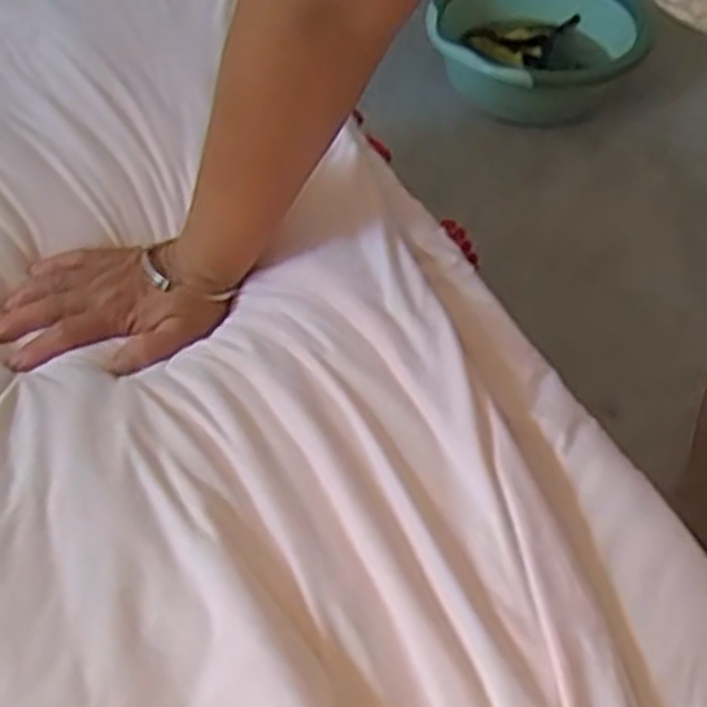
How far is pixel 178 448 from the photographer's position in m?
0.492

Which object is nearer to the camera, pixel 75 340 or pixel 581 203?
pixel 75 340

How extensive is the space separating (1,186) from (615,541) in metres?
0.470

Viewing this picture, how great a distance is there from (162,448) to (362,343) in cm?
13.8

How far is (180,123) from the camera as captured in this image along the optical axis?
67.3 centimetres

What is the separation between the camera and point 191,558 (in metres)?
0.444

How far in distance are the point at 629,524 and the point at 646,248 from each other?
0.966 metres

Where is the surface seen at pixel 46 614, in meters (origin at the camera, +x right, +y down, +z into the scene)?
(-0.151, 0.128, 0.426)

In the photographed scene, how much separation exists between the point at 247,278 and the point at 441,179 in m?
0.768

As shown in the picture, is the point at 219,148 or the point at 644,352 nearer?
the point at 219,148

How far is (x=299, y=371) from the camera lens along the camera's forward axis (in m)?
0.533

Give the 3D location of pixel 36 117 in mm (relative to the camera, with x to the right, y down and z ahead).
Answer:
(-244, -182, 660)

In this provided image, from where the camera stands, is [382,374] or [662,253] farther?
[662,253]

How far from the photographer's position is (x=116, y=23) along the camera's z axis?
2.435 ft

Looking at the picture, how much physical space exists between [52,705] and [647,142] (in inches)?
51.76

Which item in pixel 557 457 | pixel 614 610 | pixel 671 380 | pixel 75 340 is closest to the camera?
pixel 614 610

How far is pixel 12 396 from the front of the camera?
51.8cm

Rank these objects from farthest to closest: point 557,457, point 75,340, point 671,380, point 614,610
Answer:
point 671,380 → point 75,340 → point 557,457 → point 614,610

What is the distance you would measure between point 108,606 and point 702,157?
4.235 ft

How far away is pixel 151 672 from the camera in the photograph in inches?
16.11

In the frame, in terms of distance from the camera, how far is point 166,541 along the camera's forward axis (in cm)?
44.9

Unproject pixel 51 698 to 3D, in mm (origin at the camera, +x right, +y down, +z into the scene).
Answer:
(-139, 159, 400)

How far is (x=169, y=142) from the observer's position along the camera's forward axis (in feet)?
2.173
